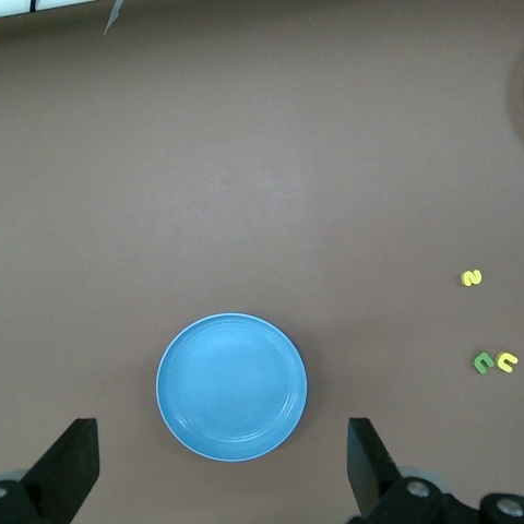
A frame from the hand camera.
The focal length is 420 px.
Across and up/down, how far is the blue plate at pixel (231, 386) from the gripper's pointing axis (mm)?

left: 16, down: 135

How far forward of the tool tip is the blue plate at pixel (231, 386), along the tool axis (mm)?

397

